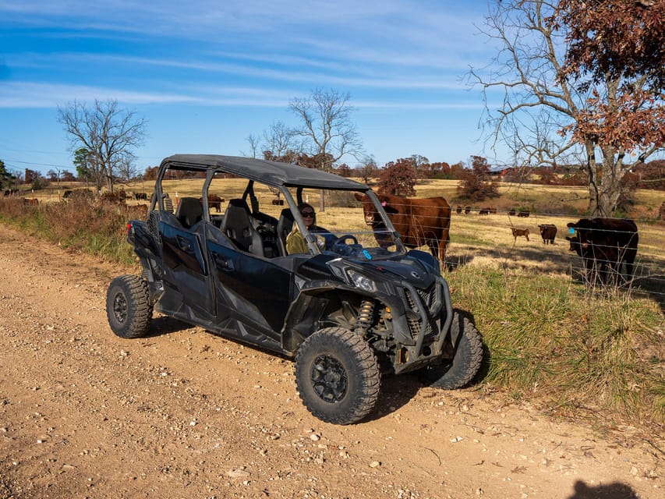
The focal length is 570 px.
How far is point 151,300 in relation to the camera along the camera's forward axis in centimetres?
686

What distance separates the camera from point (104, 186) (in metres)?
50.7

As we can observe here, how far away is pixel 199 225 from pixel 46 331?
285 cm

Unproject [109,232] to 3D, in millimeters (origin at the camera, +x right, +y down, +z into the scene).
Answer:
(-5528, -416, 14062)

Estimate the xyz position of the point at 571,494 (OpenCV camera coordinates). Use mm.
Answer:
(1665, 1711, 3959)

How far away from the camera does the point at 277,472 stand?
3.97 metres

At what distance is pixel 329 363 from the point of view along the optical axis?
4852mm

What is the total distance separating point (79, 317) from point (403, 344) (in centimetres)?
527

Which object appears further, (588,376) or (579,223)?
(579,223)

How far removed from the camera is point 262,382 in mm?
5805

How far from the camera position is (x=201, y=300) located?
6.02 meters

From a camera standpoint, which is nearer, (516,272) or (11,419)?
(11,419)

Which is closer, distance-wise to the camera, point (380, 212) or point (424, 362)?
point (424, 362)

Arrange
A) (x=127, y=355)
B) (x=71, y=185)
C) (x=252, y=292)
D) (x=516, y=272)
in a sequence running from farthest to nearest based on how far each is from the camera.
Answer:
(x=71, y=185), (x=516, y=272), (x=127, y=355), (x=252, y=292)

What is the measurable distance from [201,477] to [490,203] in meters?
56.3

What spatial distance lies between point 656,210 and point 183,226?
36.4 meters

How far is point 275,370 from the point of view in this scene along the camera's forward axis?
242 inches

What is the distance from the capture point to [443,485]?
157 inches

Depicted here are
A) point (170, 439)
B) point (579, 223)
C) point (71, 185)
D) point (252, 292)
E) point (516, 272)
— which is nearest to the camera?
point (170, 439)

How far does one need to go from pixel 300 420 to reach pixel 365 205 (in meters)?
5.70

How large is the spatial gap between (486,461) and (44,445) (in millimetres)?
3311

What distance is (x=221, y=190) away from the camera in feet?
23.3

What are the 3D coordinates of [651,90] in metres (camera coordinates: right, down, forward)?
(3.61, -1.80, 6.42)
